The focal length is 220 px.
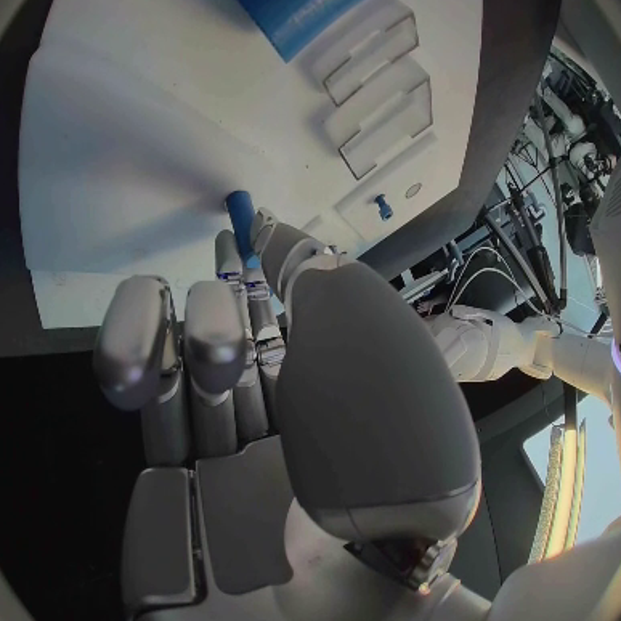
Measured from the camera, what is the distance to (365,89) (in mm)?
93

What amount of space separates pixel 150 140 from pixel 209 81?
0.038 metres

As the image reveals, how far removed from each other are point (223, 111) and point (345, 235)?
192 millimetres

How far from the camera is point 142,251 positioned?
13.0 cm

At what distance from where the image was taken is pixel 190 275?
18.5cm

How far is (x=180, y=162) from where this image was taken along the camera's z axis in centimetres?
9.7

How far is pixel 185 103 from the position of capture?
0.073m

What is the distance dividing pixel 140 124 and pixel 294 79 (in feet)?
0.259

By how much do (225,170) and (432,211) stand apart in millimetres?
345

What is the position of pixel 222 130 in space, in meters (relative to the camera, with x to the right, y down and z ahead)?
(-0.047, -0.077, 0.095)

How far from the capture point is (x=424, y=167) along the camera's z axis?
194mm

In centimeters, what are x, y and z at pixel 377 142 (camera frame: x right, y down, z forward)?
(4.6, -9.1, 12.6)

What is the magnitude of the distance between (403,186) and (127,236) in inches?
10.10

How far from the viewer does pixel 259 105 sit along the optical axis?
9.2cm

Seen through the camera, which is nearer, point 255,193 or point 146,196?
point 146,196

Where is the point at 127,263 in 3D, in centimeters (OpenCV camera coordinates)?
(-14.2, -2.8, 13.0)

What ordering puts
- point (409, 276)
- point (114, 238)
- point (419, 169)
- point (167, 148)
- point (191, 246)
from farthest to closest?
1. point (409, 276)
2. point (419, 169)
3. point (191, 246)
4. point (114, 238)
5. point (167, 148)

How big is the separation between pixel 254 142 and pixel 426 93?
0.109 m

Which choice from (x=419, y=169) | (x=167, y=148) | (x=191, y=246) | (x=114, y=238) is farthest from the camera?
(x=419, y=169)

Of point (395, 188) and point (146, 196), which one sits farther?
point (395, 188)

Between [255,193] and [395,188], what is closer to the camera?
[255,193]

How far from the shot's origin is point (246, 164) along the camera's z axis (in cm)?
12.1

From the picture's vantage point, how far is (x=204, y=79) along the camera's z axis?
0.069 meters
